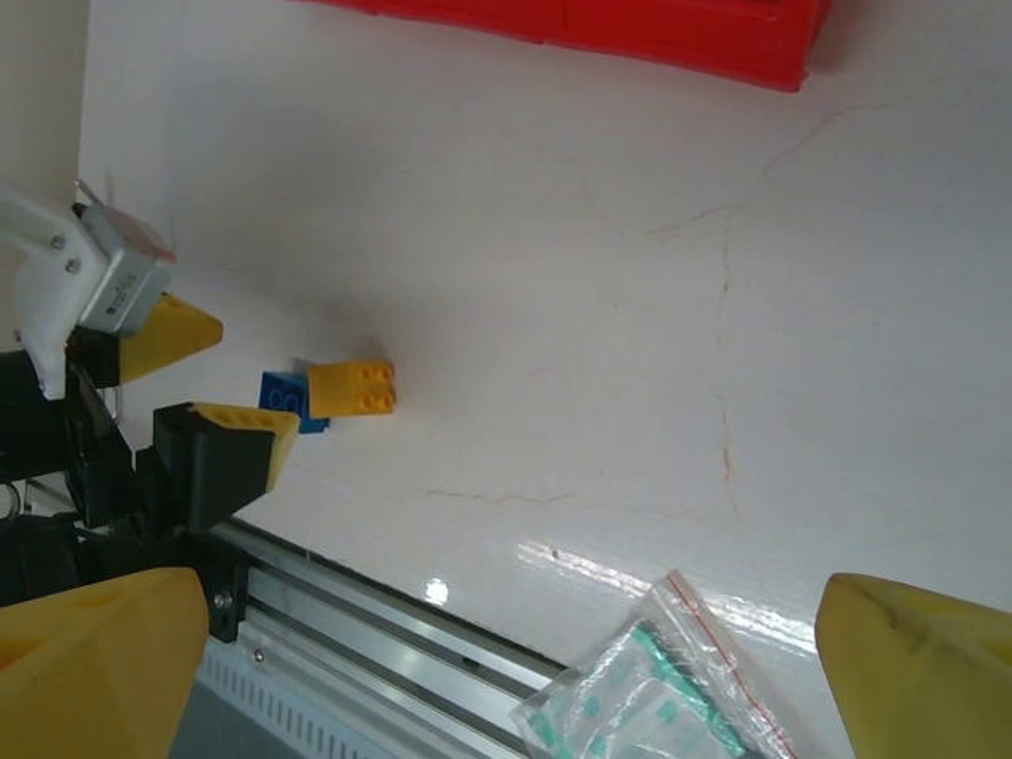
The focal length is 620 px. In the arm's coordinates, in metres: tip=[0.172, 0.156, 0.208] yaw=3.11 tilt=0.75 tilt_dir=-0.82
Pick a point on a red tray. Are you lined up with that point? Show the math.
Red tray: pixel (753, 40)
Spot straight below the gripper: (769, 473)
Gap right in the picture ≈ 0.004 m
Gap up in the picture ≈ 0.164 m
Picture right, in the arm's axes = (cos(yaw), sin(yaw)) = (cos(3.11), sin(3.11)) = (-1.000, 0.032)
Picture up, in the arm's axes = (-sin(yaw), cos(yaw)) = (-0.032, -1.000)
Move = gap right · picture right + gap up · picture up = 0.004 · (-1.000, 0.032) + 0.164 · (-0.032, -1.000) = (-0.009, -0.164) m
Goal = tip + move = (0.172, 0.156) + (-0.009, -0.164) = (0.163, -0.008) m
Length of the move = √((-0.009)² + (-0.164)²) = 0.164 m
Lined up (within 0.02 m)? 0.164 ≥ 0.02, so no
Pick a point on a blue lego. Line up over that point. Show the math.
Blue lego: pixel (282, 388)
Spot straight below the gripper: (769, 473)
Gap right in the picture ≈ -0.294 m
Gap up in the picture ≈ 0.038 m
Picture right, in the arm's axes = (cos(yaw), sin(yaw)) = (cos(3.11), sin(3.11)) = (-1.000, 0.032)
Picture up, in the arm's axes = (-sin(yaw), cos(yaw)) = (-0.032, -1.000)
Move = gap right · picture right + gap up · picture up = -0.294 · (-1.000, 0.032) + 0.038 · (-0.032, -1.000) = (0.293, -0.047) m
Goal = tip + move = (0.172, 0.156) + (0.293, -0.047) = (0.465, 0.109) m
Length of the move = √(0.293² + (-0.047)²) = 0.297 m
Lined up before the move (within 0.02 m)? 0.297 ≥ 0.02, so no
